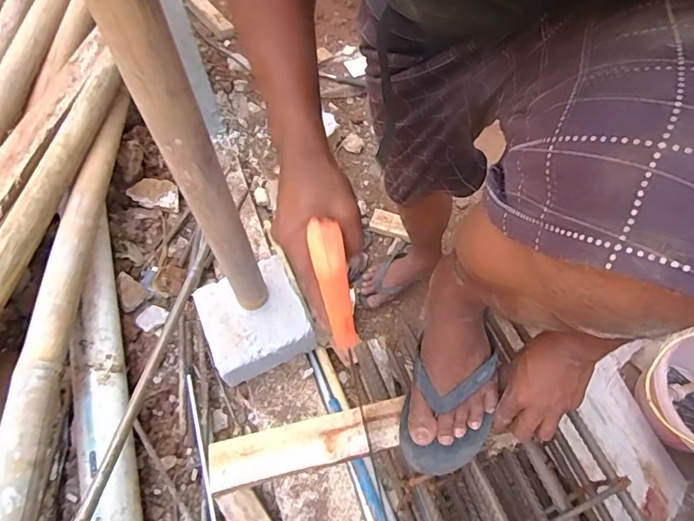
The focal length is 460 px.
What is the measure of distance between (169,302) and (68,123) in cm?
42.3

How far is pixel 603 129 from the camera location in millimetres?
159

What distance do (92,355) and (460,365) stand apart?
697 mm

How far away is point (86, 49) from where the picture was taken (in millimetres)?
1078

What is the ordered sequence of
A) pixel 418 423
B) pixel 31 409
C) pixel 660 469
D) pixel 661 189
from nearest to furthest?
pixel 661 189
pixel 418 423
pixel 31 409
pixel 660 469

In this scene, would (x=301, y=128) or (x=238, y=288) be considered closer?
(x=301, y=128)

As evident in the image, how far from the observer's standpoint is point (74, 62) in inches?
41.43

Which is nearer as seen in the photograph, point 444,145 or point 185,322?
point 444,145

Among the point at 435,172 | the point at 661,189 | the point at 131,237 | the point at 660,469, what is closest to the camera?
the point at 661,189

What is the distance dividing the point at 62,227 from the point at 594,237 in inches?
37.78

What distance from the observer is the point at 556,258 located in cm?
17.9

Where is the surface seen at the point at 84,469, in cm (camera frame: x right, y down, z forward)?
(-41.8, 33.2, 78.1)

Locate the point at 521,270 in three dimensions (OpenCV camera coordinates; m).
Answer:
(0.092, 0.005, 0.236)

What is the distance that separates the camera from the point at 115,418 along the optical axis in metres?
0.844

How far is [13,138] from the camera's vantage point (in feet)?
2.989

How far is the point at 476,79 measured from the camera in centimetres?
40.2

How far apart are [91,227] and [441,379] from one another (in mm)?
757

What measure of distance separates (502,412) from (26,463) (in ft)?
2.291

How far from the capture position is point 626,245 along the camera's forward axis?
0.152 meters

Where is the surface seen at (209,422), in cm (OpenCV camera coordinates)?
(-26.3, 31.0, 92.2)

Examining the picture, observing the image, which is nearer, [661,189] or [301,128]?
[661,189]

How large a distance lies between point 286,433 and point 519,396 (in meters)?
0.265

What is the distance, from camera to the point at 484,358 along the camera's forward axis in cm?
52.8
